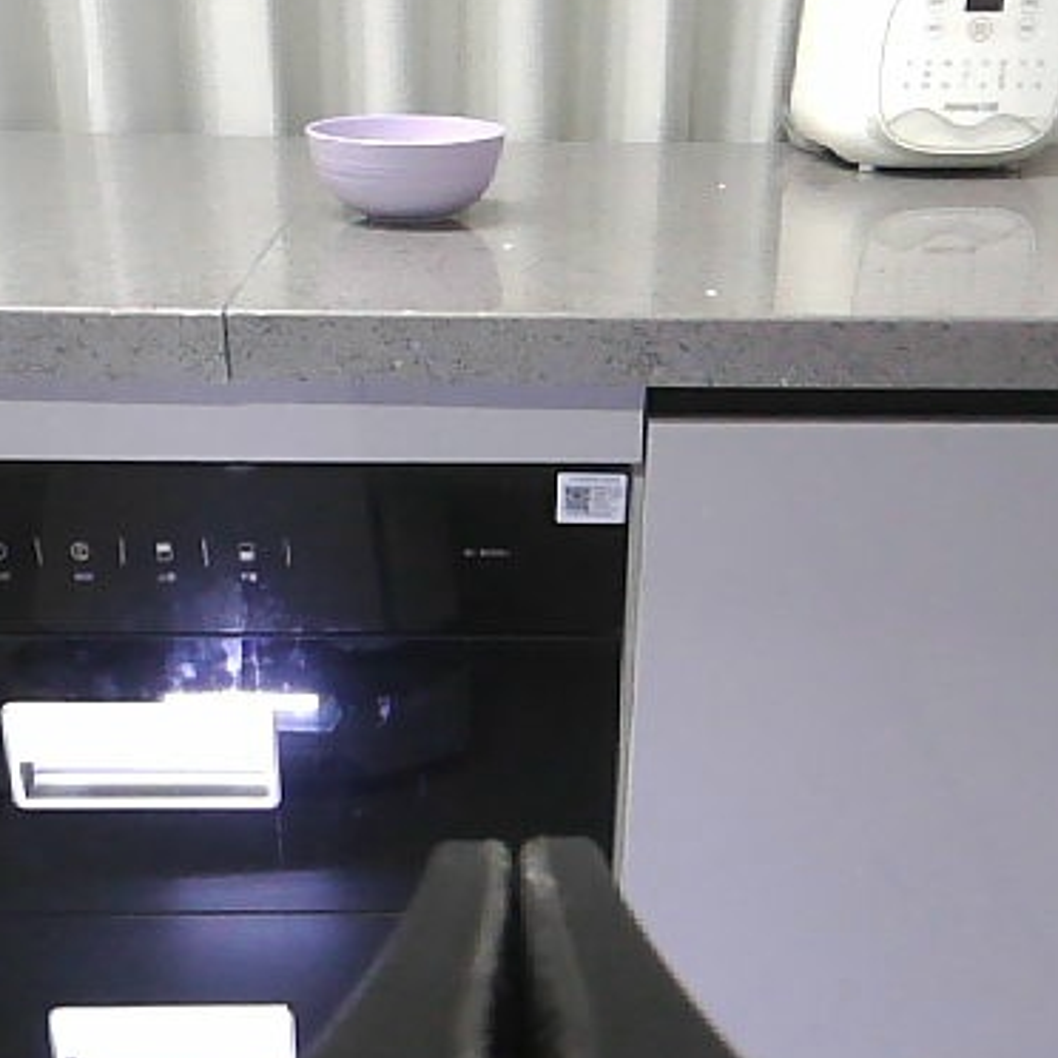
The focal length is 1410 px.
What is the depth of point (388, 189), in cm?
91.4
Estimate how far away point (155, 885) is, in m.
0.917
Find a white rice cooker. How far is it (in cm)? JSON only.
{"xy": [937, 61], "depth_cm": 109.6}
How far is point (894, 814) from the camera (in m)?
0.896
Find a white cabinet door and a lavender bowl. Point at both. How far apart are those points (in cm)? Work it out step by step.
White cabinet door: at (1002, 809), depth ≈ 89.5 cm
Lavender bowl: at (405, 169), depth ≈ 90.4 cm
Offset in the image plane ≈ 55.5 cm
Depth offset = 90.4 − 89.5 = 0.9 cm
Distance = √(offset in the image plane² + depth offset²) = √(55.5² + 0.9²) = 55.5 cm
